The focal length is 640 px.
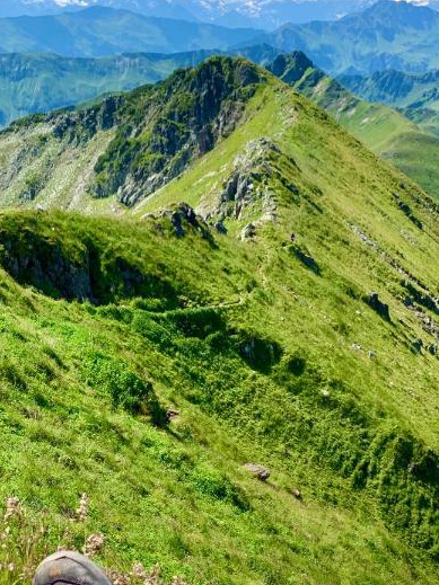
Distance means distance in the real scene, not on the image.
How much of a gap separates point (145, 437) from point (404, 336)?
33.5 m

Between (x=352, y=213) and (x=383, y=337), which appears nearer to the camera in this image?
(x=383, y=337)

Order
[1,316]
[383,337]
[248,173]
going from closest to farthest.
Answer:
[1,316] → [383,337] → [248,173]

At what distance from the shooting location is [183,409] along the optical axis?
76.2 feet

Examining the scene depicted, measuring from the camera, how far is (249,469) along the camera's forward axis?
74.6ft

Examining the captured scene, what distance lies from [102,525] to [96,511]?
44 cm

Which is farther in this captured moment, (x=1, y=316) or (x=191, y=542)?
(x=1, y=316)

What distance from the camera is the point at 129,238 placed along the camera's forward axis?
30846mm

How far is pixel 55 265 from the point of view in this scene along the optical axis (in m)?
26.5

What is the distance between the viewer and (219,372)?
27350 millimetres

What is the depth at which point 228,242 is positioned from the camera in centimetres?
3929

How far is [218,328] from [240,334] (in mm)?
1129

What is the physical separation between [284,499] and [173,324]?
9.16m

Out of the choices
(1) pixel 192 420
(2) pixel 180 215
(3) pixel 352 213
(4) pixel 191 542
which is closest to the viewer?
(4) pixel 191 542

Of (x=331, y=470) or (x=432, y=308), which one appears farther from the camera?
(x=432, y=308)

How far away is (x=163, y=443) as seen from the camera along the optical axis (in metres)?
18.9

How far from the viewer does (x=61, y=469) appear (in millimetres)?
13641

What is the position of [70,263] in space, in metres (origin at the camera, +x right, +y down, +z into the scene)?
(-6.17, -1.17, 26.95)

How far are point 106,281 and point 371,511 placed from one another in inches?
585

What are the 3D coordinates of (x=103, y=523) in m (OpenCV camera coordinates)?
(-2.39, 4.74, 12.70)

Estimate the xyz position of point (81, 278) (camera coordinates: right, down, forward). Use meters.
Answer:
(-5.74, -0.53, 27.03)

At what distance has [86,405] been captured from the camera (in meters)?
17.6

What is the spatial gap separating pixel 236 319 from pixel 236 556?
14.9 metres
